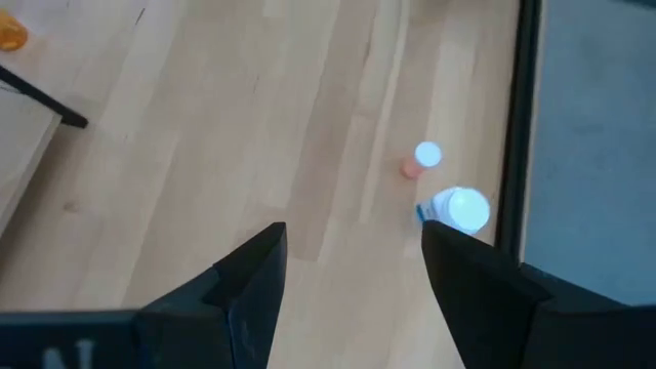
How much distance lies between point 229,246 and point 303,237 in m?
0.082

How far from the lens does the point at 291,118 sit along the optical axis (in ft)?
1.317

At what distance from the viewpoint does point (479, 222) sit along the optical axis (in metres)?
0.302

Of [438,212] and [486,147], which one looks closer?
[438,212]

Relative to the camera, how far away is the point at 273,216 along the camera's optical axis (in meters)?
0.374

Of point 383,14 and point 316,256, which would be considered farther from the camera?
point 383,14

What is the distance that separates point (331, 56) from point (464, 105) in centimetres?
17.9

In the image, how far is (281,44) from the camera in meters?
0.423

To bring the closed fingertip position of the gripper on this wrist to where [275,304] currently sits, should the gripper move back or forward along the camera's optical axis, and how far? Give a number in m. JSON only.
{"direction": "back", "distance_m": 0.018}

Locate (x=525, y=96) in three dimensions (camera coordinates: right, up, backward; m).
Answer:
(0.246, 0.109, -0.415)

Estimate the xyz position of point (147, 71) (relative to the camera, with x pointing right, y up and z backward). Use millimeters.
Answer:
(-221, 136, -402)

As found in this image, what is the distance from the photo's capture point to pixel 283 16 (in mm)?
432

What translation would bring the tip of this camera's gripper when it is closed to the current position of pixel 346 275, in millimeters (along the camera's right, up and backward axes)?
(9, -81, -255)

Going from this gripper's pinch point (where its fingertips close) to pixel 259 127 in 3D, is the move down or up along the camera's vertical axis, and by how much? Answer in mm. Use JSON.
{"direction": "up", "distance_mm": 85}

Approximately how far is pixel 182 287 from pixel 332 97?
0.369 metres

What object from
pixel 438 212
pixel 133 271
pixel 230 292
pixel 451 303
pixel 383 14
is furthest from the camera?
pixel 383 14

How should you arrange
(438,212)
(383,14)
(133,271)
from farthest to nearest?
(383,14) → (133,271) → (438,212)

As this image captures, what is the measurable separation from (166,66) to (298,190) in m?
0.224

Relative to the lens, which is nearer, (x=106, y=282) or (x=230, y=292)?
(x=230, y=292)

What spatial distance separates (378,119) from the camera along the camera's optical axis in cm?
40.9

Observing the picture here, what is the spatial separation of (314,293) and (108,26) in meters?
0.411

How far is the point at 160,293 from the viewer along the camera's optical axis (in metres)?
0.347

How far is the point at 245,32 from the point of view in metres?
0.423

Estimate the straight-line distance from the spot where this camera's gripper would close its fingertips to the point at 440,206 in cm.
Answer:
23.6

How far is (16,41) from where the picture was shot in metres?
0.392

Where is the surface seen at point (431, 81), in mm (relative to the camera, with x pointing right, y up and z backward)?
(130, 130, -425)

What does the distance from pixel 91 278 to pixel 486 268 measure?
40.0 cm
